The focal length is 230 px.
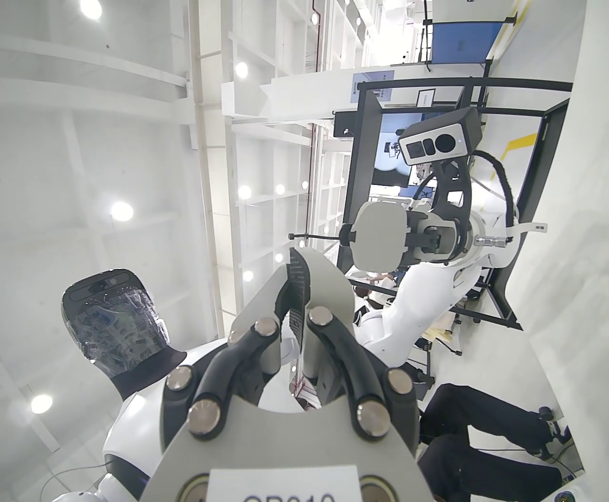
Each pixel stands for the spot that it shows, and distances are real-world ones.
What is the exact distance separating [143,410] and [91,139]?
3.14 m

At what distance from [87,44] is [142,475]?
11.665 ft

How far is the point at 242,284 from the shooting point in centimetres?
405.6

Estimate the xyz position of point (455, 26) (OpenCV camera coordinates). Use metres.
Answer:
(2.177, -3.025, 2.707)

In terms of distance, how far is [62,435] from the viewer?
2673 mm

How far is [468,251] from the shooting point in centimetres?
25.3

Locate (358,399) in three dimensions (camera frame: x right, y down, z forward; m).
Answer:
(0.017, 0.039, 0.061)

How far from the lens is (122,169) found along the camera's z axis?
265.3cm

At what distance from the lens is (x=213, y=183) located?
3.34 m

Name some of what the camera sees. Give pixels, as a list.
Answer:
- zip tie [316, 236]

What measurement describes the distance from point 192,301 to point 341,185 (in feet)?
12.80

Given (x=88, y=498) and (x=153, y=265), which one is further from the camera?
(x=153, y=265)

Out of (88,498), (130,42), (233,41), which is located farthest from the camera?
(233,41)

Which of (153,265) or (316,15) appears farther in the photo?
(316,15)

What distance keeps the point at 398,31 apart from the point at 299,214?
389.6 centimetres

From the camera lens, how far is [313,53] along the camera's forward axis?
4205 millimetres

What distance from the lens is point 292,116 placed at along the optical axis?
327.3 centimetres

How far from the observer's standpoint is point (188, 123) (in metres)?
3.16
